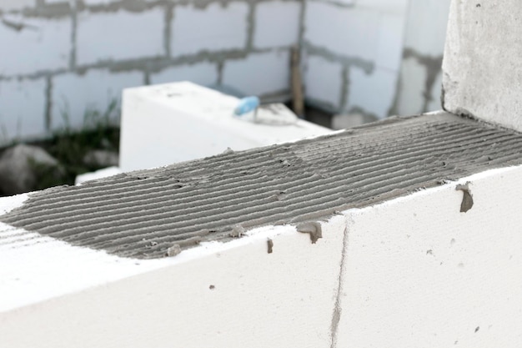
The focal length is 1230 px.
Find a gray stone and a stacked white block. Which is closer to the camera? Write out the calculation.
Gray stone: pixel (101, 158), depth ~ 427.8 cm
Stacked white block: pixel (192, 125), depth ~ 324.5 cm
Depths: 324.5 < 427.8
Closer to the camera: stacked white block
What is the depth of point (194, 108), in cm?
329.1
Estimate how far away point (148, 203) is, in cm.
226.7
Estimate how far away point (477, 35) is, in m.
2.54
